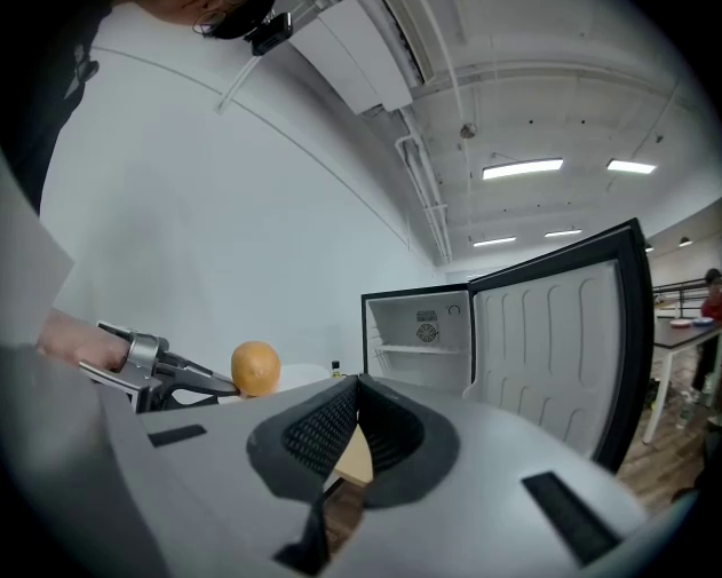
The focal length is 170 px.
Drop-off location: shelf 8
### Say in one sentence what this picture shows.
A wide-angle view over a grey gripper shows a round orange fruit by another gripper on the left and a small fridge with its door open on the right.

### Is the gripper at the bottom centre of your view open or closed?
It looks closed.

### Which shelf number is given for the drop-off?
Shelf 8

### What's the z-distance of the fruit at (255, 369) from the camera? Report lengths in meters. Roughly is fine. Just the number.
0.2

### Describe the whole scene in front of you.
You are in a large white room with pipes and bright lights on the ceiling. A person on the left is holding a gripper next to a round orange fruit, and a small dark-edged fridge with a white interior stands open ahead. Off to the right, someone in red is near a table on a wooden-looking floor.

